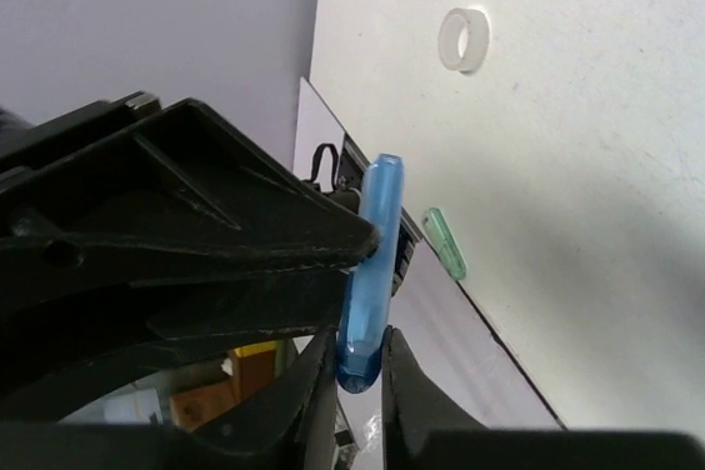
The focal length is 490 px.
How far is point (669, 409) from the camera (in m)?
0.328
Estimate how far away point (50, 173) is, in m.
0.131
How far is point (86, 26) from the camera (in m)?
0.651
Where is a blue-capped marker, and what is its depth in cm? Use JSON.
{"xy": [365, 313], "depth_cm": 13.1}
